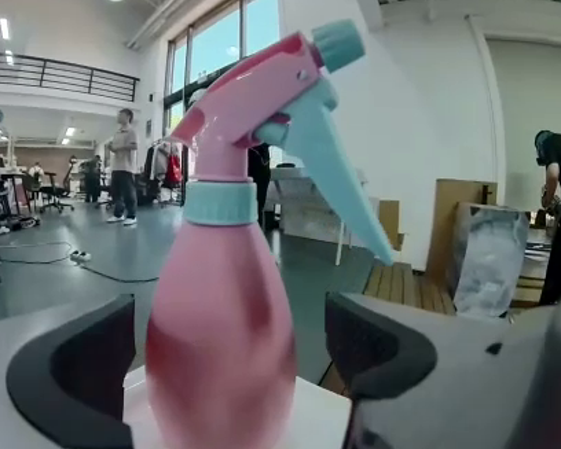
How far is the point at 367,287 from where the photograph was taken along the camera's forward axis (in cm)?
150.1

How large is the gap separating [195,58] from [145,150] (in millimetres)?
2567

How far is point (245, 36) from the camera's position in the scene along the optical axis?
8.903ft

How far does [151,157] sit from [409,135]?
14.119 ft

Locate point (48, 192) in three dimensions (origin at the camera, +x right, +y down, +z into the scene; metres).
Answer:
(-4.161, -0.451, 2.292)

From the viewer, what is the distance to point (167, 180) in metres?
3.629

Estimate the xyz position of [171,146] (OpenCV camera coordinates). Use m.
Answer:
(-2.182, -1.587, 3.601)

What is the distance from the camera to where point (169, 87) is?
3.933m

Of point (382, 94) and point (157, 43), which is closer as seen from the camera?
point (382, 94)

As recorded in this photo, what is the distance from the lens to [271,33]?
8.205ft

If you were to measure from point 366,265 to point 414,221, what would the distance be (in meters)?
0.776

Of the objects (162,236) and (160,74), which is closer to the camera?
(162,236)

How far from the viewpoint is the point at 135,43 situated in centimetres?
337.1

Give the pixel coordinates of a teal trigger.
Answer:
(327, 159)

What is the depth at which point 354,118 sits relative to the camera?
81.01 inches

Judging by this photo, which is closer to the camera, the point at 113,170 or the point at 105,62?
the point at 113,170

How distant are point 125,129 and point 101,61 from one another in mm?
3773

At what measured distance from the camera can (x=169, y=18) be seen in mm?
3005
